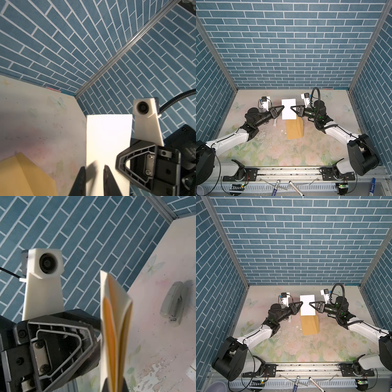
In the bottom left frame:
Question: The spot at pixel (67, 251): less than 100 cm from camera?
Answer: Yes

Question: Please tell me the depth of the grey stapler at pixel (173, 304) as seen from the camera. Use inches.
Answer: 16.0 in

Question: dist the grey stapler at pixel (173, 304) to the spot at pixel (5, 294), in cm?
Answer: 56.6 cm

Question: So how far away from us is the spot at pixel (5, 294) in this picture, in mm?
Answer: 663 mm

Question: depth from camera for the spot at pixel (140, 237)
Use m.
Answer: 0.741 m

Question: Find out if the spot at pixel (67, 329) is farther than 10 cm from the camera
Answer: Yes

